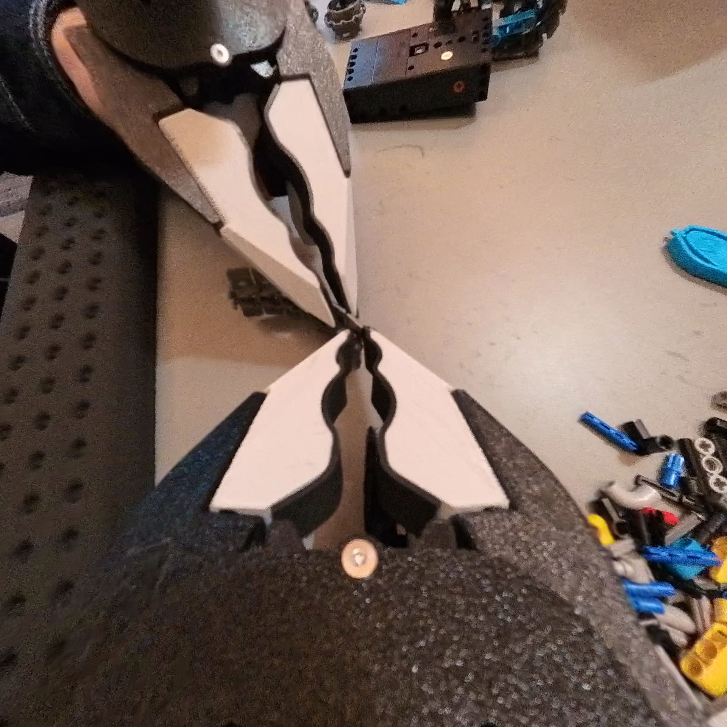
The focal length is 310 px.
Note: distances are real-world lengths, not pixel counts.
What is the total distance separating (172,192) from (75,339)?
5.69 inches

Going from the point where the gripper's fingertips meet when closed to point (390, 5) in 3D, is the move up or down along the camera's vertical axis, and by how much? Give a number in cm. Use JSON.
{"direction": "up", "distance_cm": 33.8}

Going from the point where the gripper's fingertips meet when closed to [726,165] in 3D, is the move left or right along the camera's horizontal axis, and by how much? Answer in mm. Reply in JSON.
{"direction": "right", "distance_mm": 228}

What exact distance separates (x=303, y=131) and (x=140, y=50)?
0.190 feet

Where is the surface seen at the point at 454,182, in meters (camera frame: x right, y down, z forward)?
(0.064, -0.128, 0.216)

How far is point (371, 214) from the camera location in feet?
0.710

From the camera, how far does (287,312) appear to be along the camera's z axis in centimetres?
18.5

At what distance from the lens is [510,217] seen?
7.85 inches

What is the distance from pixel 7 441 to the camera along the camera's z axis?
0.167 metres

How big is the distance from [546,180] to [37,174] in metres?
0.402

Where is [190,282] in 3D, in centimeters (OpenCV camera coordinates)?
(-12.3, -5.7, 21.6)

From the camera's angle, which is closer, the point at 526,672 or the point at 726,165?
the point at 526,672

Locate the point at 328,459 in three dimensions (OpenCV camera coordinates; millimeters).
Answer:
(-8, 23, 73)

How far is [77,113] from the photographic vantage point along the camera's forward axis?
20.5cm

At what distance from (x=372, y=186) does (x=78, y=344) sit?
8.58 inches

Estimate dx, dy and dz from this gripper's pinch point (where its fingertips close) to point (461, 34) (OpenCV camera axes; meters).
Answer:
(0.070, -0.217, 0.063)

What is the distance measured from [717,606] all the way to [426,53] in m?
0.342

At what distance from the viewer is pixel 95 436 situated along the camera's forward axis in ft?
0.531

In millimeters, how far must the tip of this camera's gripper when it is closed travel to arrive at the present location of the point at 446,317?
59

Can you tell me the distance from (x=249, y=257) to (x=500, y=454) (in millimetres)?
122

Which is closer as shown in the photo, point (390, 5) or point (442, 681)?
point (442, 681)

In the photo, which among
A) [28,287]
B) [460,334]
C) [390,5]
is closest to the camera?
[460,334]

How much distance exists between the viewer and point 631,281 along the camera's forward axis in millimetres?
173

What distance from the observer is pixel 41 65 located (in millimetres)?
179

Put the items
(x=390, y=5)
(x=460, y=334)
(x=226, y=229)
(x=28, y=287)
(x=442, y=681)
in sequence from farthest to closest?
(x=390, y=5) > (x=28, y=287) > (x=460, y=334) > (x=226, y=229) > (x=442, y=681)

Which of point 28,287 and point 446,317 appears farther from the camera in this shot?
point 28,287

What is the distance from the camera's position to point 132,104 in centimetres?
10.9
